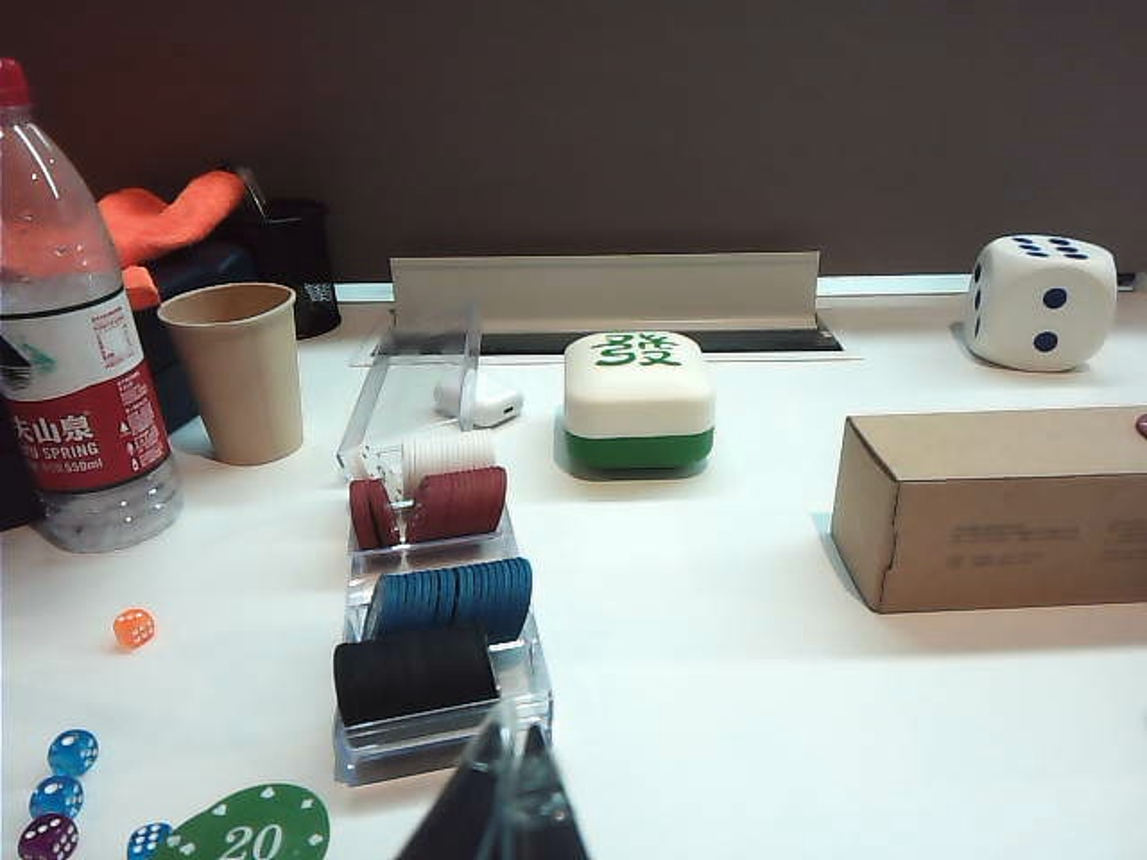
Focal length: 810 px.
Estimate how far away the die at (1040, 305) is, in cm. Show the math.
Physical size ≈ 9.7 cm
Edges: (1031, 369), (1050, 238)
Apparent size = √((1050 − 1031)² + (369 − 238)²) = 132 px
Distance = focal length × physical size / apparent size = 810 × 9.7 / 132 = 59.5 cm
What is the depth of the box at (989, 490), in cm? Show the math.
Physical size ≈ 8.8 cm
Edges: (987, 413), (994, 606)
Apparent size = √((994 − 987)² + (606 − 413)²) = 193 px
Distance = focal length × physical size / apparent size = 810 × 8.8 / 193 = 36.9 cm
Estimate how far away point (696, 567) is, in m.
0.39
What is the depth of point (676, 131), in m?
0.68
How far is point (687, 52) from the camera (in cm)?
65.1
